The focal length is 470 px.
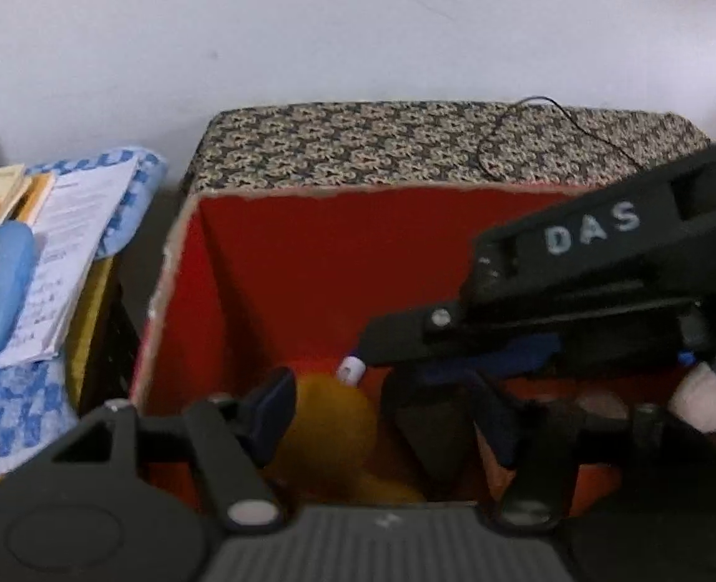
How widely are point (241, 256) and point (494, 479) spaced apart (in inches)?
6.70

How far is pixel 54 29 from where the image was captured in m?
0.428

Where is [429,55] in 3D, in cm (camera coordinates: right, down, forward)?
(9.0, -30.6, 54.6)

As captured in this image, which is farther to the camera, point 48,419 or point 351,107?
point 351,107

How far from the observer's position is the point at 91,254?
356 mm

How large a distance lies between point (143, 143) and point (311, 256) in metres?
0.472

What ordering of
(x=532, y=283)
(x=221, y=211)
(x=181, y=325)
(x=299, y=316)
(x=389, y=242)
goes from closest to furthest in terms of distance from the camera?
(x=532, y=283) → (x=181, y=325) → (x=221, y=211) → (x=389, y=242) → (x=299, y=316)

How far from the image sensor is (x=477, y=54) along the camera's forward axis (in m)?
0.548

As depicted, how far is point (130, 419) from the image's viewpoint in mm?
89

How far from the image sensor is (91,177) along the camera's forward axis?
0.455m

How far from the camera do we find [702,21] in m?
0.508

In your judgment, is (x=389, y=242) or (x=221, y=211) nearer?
(x=221, y=211)

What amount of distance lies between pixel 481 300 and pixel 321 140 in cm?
43.6

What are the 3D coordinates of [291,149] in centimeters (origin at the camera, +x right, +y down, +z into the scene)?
(-7.3, -15.1, 47.9)

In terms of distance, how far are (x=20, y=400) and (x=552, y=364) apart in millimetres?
335

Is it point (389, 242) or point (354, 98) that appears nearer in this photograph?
point (389, 242)

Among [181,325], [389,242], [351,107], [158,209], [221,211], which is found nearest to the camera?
[181,325]

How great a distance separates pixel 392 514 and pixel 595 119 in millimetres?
687

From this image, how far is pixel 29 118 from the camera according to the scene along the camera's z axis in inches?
19.80

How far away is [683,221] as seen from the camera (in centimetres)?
6.5

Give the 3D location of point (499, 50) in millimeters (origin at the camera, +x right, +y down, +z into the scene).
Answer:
(189, -325, 547)

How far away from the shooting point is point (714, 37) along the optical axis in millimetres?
528

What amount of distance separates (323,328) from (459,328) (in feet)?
0.517
